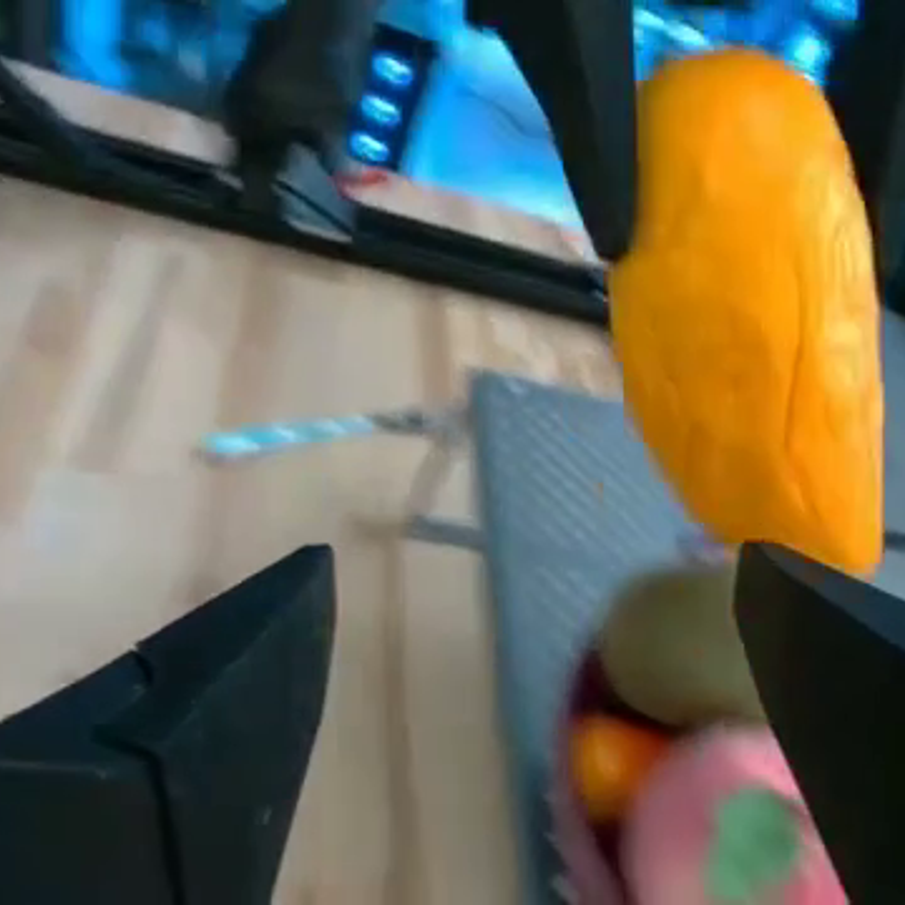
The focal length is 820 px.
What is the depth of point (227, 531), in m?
0.486
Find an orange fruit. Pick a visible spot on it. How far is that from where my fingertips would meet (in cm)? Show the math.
Where the fingertips would meet: pixel (557, 587), depth ~ 10.9 cm
Orange fruit: pixel (742, 277), depth ~ 15.1 cm
Forward = object depth - fingertip depth = 15.1 - 10.9 = 4.2 cm
Right of the fingertips ~ 3.8 cm
Down from the fingertips ~ -5.0 cm
Total distance = sqrt(forward**2 + right**2 + down**2) = sqrt(4.2**2 + 3.8**2 + (-5.0)**2) = 7.6 cm
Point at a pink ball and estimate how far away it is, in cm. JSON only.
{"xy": [725, 762], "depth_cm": 19.9}
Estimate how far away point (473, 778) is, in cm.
43.5
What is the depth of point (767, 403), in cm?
15.4
